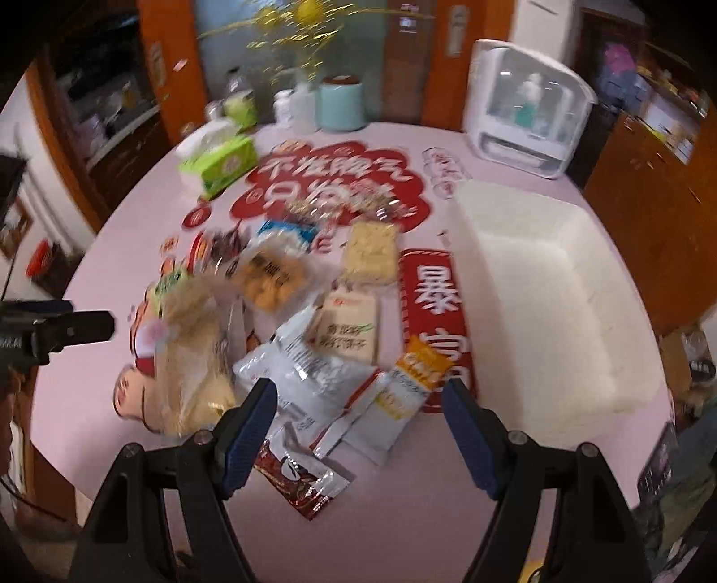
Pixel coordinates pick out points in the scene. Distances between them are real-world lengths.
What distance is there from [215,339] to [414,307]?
0.705ft

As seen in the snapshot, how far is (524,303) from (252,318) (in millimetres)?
335

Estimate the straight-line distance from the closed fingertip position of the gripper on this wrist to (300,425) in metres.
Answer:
0.106

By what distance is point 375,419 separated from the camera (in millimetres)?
222

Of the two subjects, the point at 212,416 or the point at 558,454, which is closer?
the point at 558,454

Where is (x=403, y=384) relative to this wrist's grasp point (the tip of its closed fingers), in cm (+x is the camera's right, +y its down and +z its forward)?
(3.9, 3.1, 10.9)

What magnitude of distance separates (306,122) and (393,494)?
0.696m

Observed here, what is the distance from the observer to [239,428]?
8.0 centimetres

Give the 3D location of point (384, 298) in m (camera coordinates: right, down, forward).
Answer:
(0.028, -0.011, 0.308)

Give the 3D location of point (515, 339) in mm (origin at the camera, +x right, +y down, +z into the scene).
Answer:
(182, 36, 282)

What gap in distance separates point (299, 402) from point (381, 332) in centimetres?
12.3

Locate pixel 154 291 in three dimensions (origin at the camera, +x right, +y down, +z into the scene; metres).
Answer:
(-0.270, -0.023, 0.286)

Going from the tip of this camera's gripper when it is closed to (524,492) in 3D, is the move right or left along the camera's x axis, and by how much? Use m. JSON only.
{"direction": "right", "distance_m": 0.043}

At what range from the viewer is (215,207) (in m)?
0.396

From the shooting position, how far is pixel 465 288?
29.0cm

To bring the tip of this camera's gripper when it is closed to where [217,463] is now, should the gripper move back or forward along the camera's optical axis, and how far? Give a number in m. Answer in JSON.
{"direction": "back", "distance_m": 0.062}

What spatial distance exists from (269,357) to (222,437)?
14.1 centimetres

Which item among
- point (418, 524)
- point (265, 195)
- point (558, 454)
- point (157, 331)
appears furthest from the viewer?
point (265, 195)

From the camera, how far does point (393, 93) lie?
0.558 m

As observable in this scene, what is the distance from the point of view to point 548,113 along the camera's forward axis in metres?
0.370

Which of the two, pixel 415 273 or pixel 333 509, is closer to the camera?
pixel 333 509

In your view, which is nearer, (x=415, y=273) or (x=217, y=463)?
(x=217, y=463)

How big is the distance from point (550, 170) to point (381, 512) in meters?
0.737

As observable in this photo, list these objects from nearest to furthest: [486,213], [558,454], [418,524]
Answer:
[558,454]
[418,524]
[486,213]

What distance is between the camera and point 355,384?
21.9 centimetres

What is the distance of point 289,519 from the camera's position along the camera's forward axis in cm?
18.6

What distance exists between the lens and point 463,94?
505 mm
